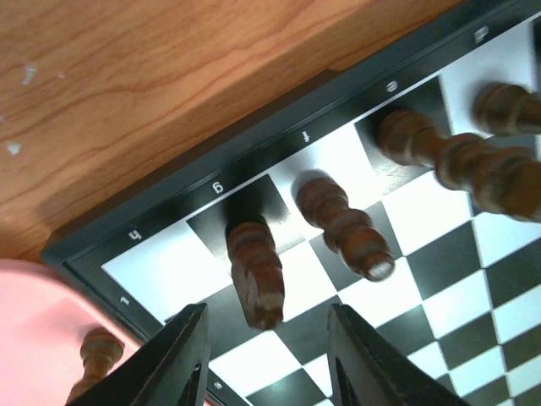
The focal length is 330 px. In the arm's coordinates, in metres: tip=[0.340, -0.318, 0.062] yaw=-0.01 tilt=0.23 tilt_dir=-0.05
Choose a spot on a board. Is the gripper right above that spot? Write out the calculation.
Board: at (170, 223)
Going straight down, the gripper lands at: (251, 263)
Offset right in the image ≈ -0.026 m
Offset up in the image ≈ 0.020 m
Image right, in the arm's axes = (cos(yaw), sin(yaw)) = (cos(-0.01), sin(-0.01)) = (1.000, -0.010)
Image up, in the arm's axes = (-sin(yaw), cos(yaw)) = (0.010, 1.000)
Move = offset right * image right + offset up * image up = -0.026 * (1.000, -0.010) + 0.020 * (0.010, 1.000) = (-0.026, 0.020) m
Goal = tip + move = (0.340, -0.318) + (-0.026, 0.020) = (0.314, -0.298) m
Distance to move = sqrt((-0.026)^2 + 0.020^2) = 0.033 m
Lined up (within 0.02 m)? 0.033 >= 0.02, so no
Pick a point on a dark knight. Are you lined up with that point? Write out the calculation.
Dark knight: at (254, 272)
Going straight down, the gripper lands at: (251, 263)
Offset right in the image ≈ -0.003 m
Offset up in the image ≈ 0.017 m, after correcting for the viewing angle (in raw pixels, the point is below the landing spot)
Image right, in the arm's axes = (cos(yaw), sin(yaw)) = (cos(-0.01), sin(-0.01)) = (1.000, -0.010)
Image up, in the arm's axes = (-sin(yaw), cos(yaw)) = (0.010, 1.000)
Move = offset right * image right + offset up * image up = -0.003 * (1.000, -0.010) + 0.017 * (0.010, 1.000) = (-0.003, 0.017) m
Goal = tip + move = (0.340, -0.318) + (-0.003, 0.017) = (0.337, -0.301) m
Distance to move = sqrt((-0.003)^2 + 0.017^2) = 0.017 m
Lined up (within 0.02 m)? 0.017 < 0.02, so yes
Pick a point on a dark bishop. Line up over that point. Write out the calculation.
Dark bishop: at (344, 231)
Going straight down, the gripper lands at: (251, 263)
Offset right in the image ≈ 0.021 m
Offset up in the image ≈ 0.028 m
Image right, in the arm's axes = (cos(yaw), sin(yaw)) = (cos(-0.01), sin(-0.01)) = (1.000, -0.010)
Image up, in the arm's axes = (-sin(yaw), cos(yaw)) = (0.010, 1.000)
Move = offset right * image right + offset up * image up = 0.021 * (1.000, -0.010) + 0.028 * (0.010, 1.000) = (0.021, 0.028) m
Goal = tip + move = (0.340, -0.318) + (0.021, 0.028) = (0.361, -0.290) m
Distance to move = sqrt(0.021^2 + 0.028^2) = 0.035 m
Lined up before the move (within 0.02 m)? 0.035 >= 0.02, so no
